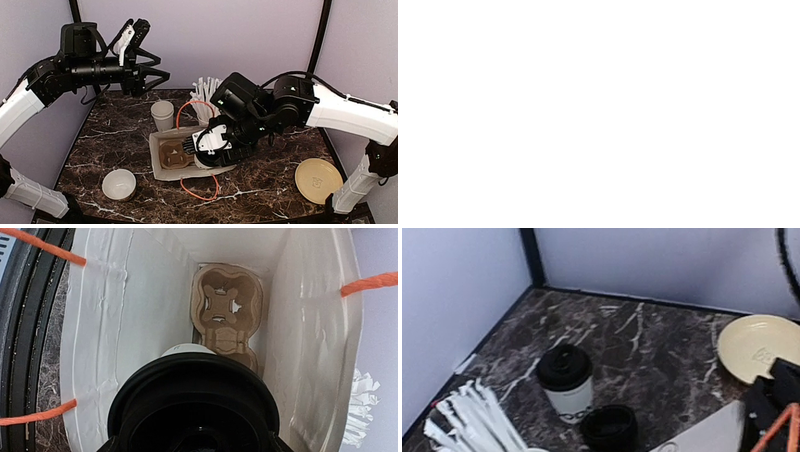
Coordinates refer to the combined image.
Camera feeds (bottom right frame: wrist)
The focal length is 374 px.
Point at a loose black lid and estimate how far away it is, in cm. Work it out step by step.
Location: (610, 430)
Edges: (582, 439), (637, 421)
Size in pixels = √((637 - 582)² + (439 - 421)²) = 58 px
Real size ≈ 8.8 cm
Depth = focal length · real size / size in pixels = 374 · 8.8 / 58 = 56.7 cm
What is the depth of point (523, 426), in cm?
62.6
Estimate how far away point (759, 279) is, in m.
0.77
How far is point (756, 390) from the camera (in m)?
0.24
